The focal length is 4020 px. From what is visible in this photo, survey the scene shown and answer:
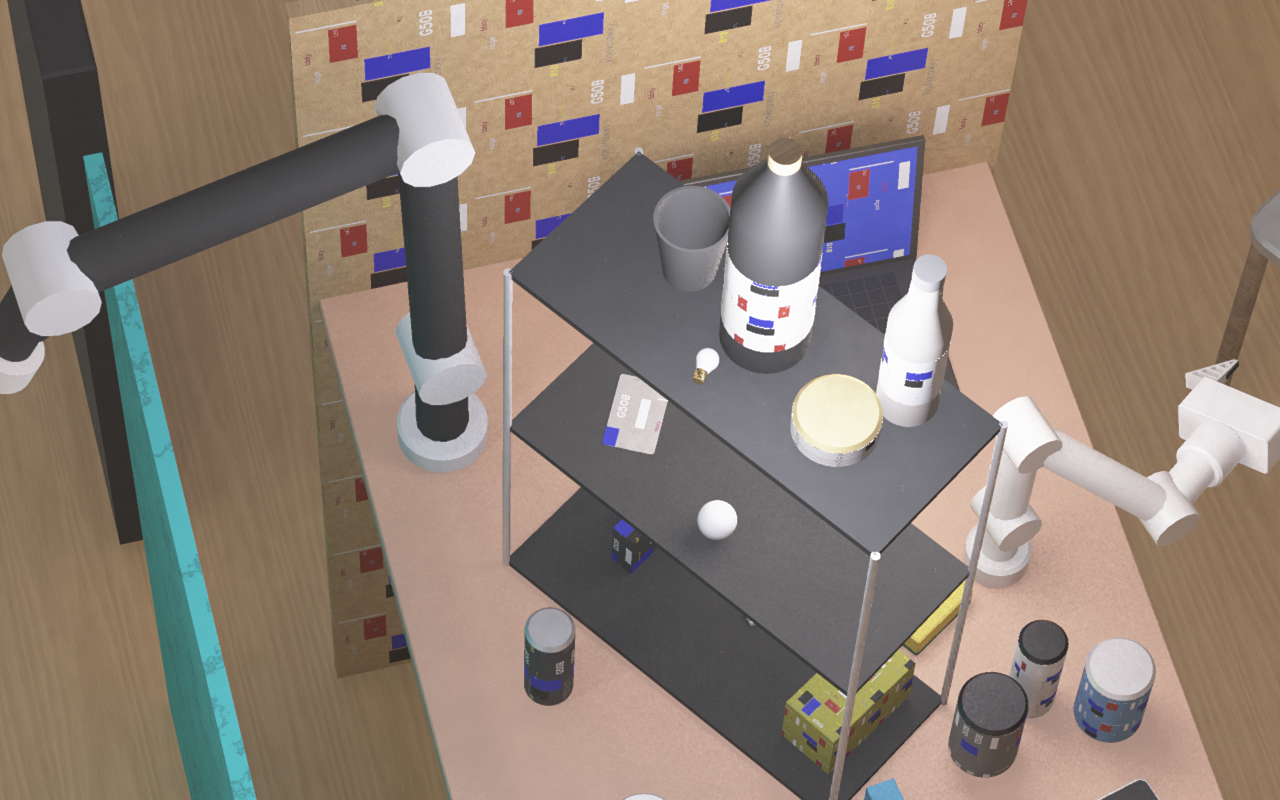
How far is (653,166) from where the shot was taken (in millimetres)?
3927

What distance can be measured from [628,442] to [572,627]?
21.7cm

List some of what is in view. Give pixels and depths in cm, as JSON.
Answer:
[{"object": "box", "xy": [826, 709], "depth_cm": 419.4}]

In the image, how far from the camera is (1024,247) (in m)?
5.73

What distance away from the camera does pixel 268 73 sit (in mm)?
5839

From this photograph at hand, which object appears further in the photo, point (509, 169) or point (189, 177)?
point (189, 177)

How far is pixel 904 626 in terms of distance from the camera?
4007 mm

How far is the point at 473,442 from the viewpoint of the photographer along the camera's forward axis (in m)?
4.40

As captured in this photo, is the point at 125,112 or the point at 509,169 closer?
the point at 509,169

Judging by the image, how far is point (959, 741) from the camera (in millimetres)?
4215

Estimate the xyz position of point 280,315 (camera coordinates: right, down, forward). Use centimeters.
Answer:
(-50.4, -11.8, 563.1)

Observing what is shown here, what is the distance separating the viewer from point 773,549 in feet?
13.28

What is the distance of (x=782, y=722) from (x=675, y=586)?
0.20 metres

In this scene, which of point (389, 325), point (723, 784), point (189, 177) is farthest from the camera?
point (189, 177)

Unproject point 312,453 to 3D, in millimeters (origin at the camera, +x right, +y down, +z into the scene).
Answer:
(-450, 73, 5520)

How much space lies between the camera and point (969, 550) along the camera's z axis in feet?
14.29

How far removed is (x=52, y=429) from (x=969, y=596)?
1.85m

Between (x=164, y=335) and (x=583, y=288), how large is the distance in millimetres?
1858
